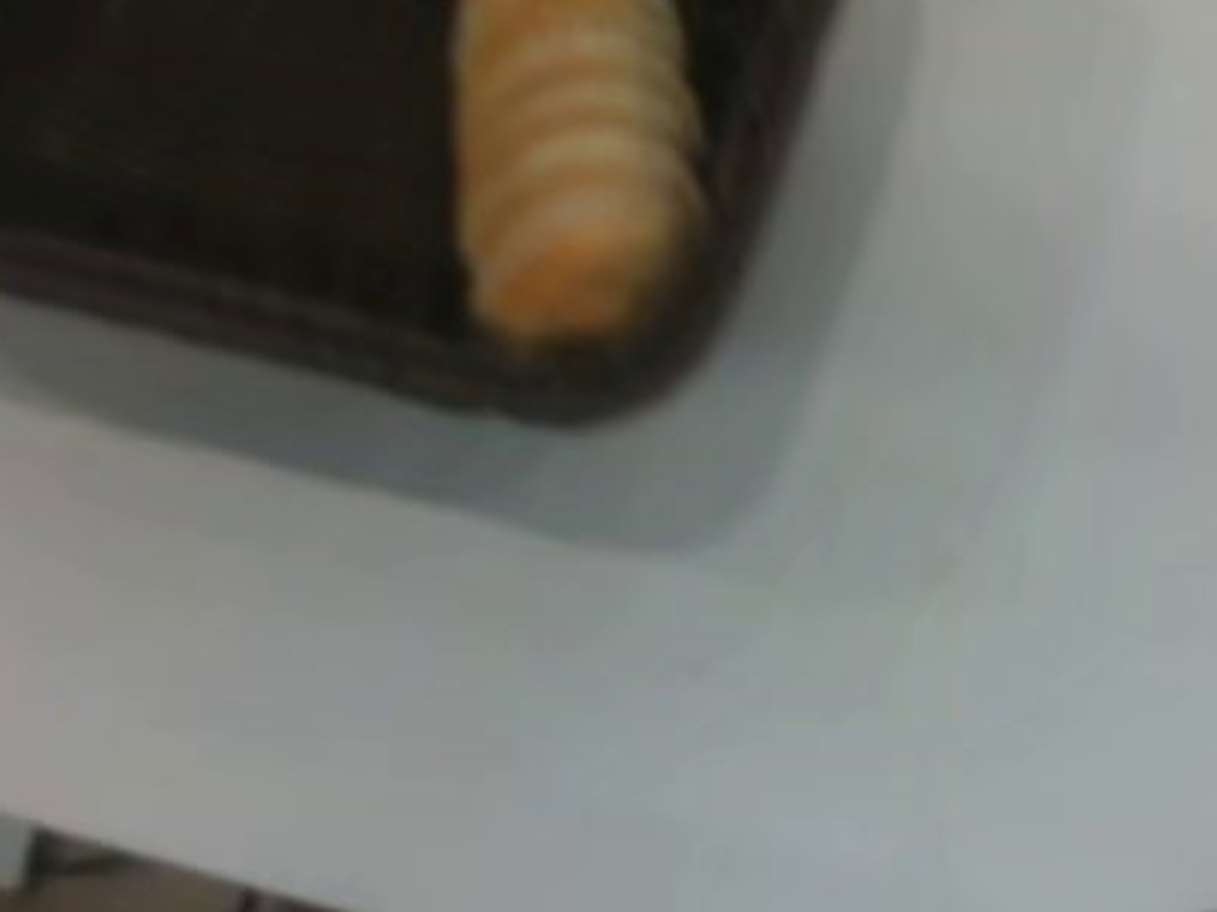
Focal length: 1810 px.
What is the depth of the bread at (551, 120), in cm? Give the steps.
Physical span ≈ 6.3 cm
Endpoints: (452, 123), (697, 116)
Apparent span = √((697 − 452)² + (123 − 116)²) = 245 px
Depth = focal length × physical span ÷ apparent span = 1810 × 6.3 ÷ 245 = 46.5 cm
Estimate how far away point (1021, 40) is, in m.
0.523
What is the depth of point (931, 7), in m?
0.530
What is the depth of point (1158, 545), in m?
0.472
